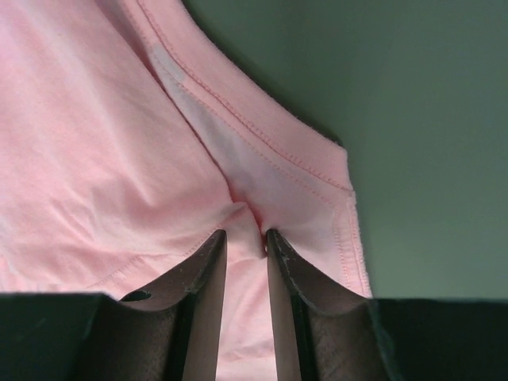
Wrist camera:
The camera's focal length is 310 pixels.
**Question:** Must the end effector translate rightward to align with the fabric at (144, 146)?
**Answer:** No

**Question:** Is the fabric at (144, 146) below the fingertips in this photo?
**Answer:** No.

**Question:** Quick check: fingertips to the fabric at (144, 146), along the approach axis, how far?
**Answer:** Estimated 2.0 centimeters.

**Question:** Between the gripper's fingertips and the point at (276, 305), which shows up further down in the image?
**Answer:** The point at (276, 305) is further down in the image.

